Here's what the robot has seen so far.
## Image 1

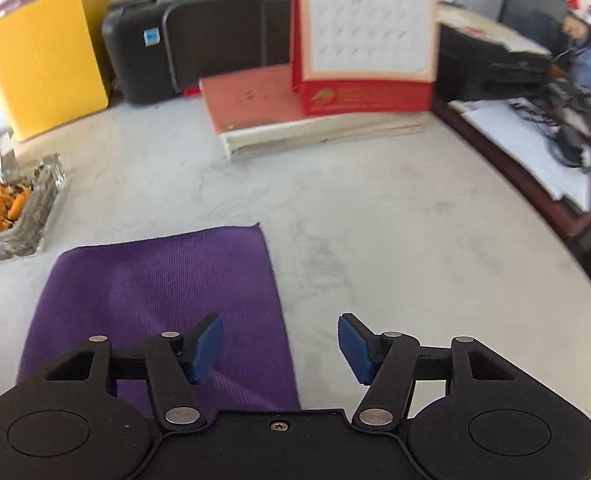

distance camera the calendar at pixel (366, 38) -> 30.5 cm
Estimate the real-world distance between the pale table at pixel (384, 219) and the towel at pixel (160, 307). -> 21.3 cm
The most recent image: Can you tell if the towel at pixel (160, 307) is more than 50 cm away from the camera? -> Nope
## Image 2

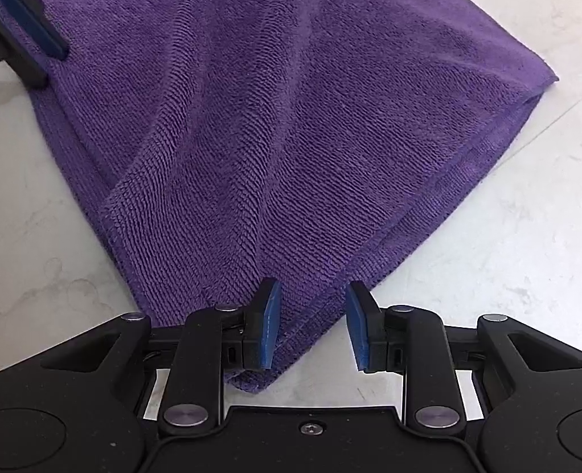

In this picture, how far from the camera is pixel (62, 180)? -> 18.3 cm
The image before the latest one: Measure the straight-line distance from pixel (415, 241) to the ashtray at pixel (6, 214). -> 44.3 cm
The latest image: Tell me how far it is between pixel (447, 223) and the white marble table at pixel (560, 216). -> 7.9 cm
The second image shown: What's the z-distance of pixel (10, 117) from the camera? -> 19.2 cm
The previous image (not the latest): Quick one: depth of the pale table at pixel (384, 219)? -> 30.3 cm
